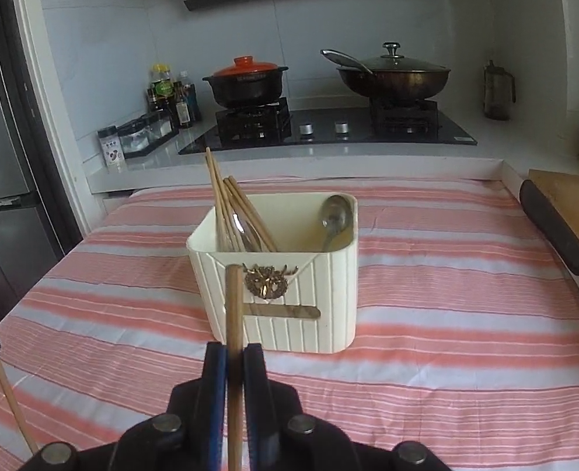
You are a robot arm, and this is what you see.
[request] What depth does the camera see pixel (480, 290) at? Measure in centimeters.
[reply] 41.8
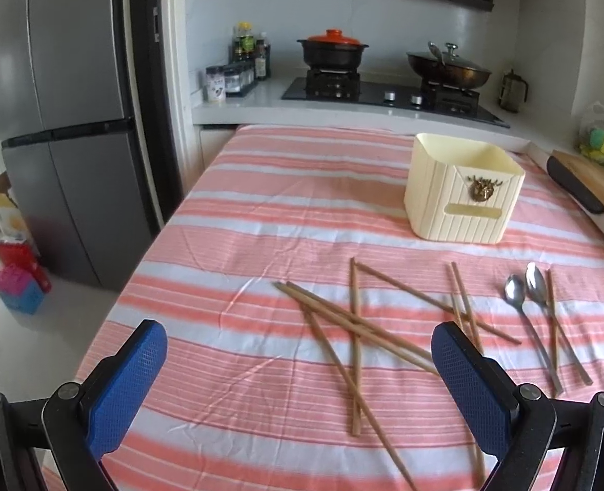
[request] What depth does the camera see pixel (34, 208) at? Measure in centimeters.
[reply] 105.7
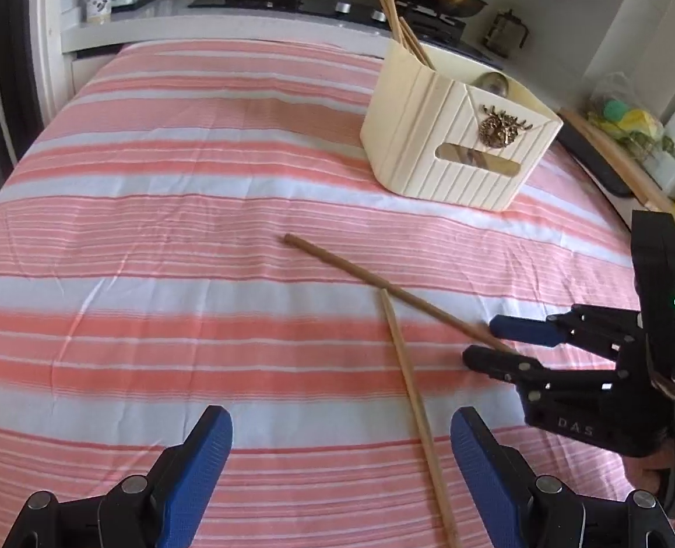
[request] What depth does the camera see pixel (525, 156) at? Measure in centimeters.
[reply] 30.5
